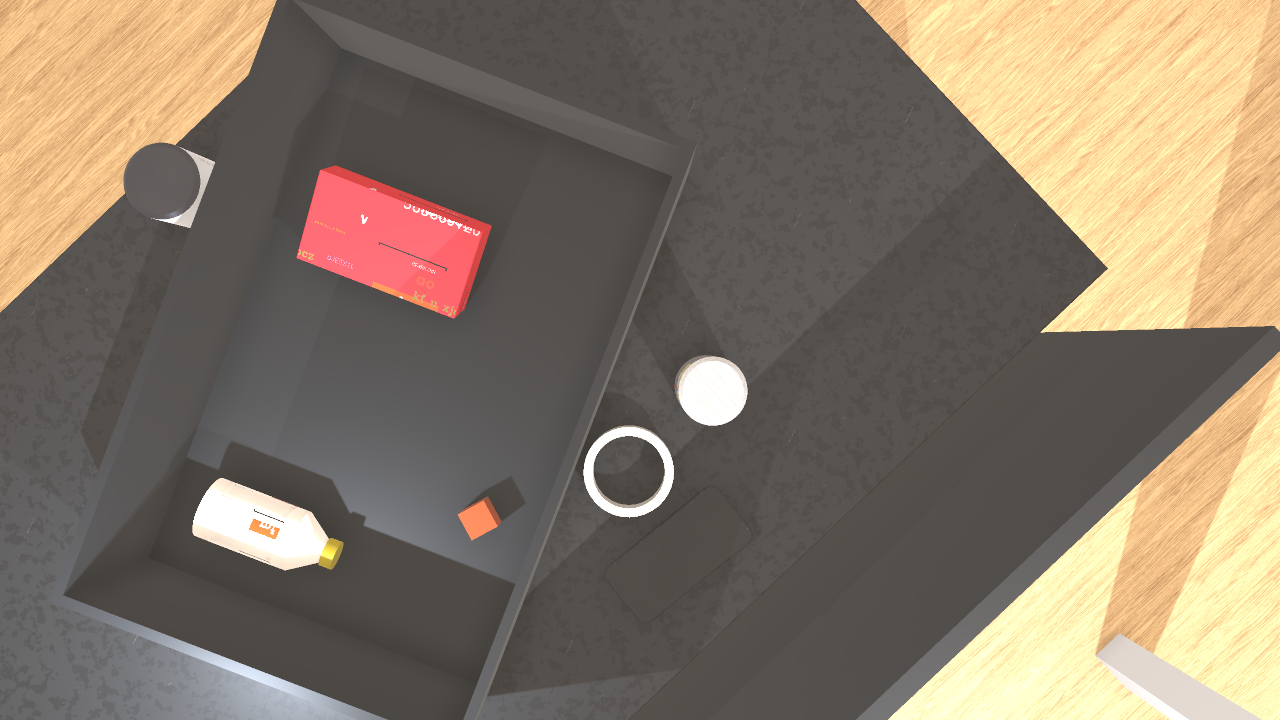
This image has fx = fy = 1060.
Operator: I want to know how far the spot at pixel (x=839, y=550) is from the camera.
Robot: It's 141.5 cm away.
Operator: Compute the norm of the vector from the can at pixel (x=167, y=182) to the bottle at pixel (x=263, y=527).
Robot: My estimate is 35.1 cm.
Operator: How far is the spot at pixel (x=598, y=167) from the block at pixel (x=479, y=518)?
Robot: They're about 38.9 cm apart.
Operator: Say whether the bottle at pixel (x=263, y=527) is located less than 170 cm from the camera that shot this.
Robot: Yes.
